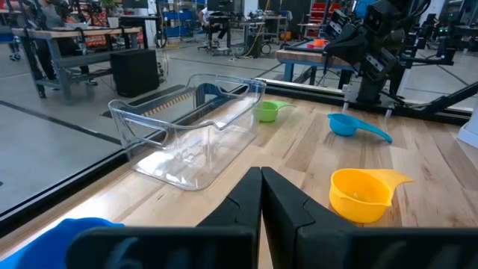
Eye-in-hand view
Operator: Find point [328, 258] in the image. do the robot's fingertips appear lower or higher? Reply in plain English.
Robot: The robot's fingertips are higher in the image.
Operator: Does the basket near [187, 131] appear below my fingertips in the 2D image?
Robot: No.
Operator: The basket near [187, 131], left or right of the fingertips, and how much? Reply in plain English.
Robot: To line the gripper up with the basket near [187, 131], it needs to move 8.0 centimetres left.
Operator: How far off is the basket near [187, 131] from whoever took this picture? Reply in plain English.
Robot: From where the picture was taken, the basket near [187, 131] is about 31.2 centimetres away.
